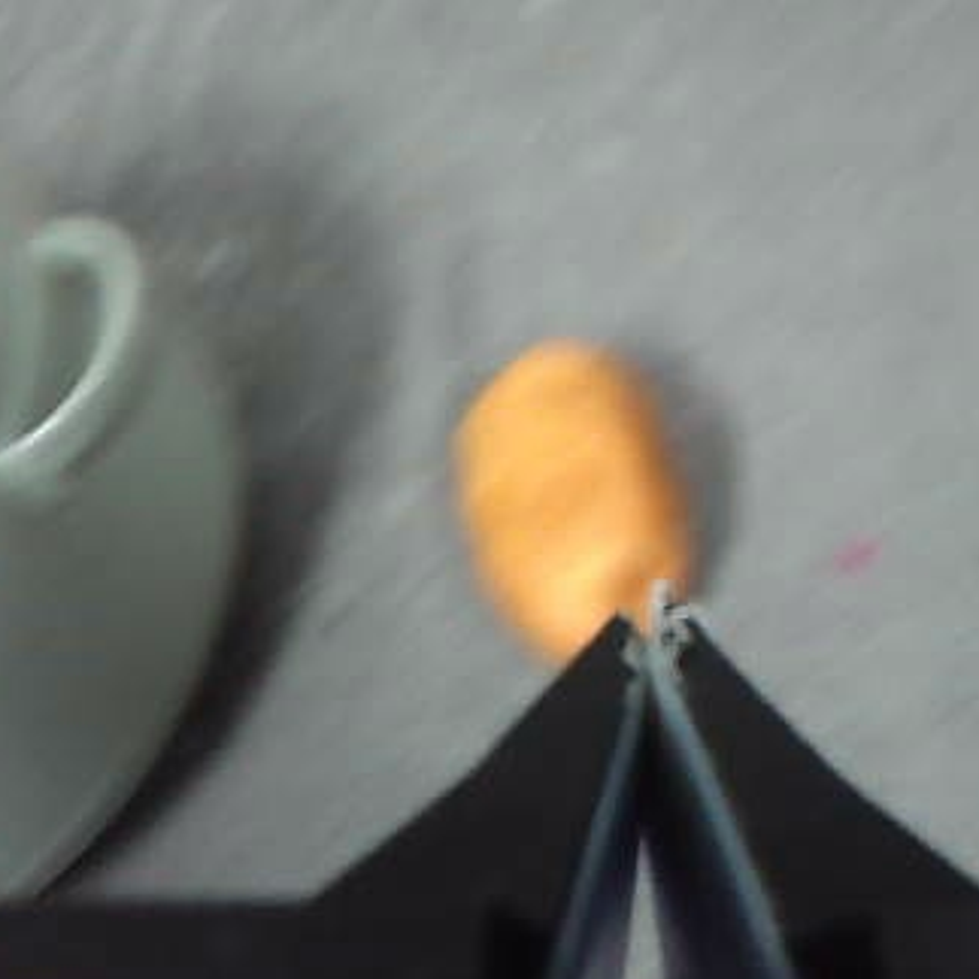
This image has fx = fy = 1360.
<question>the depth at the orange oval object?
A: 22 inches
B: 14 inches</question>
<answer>B</answer>
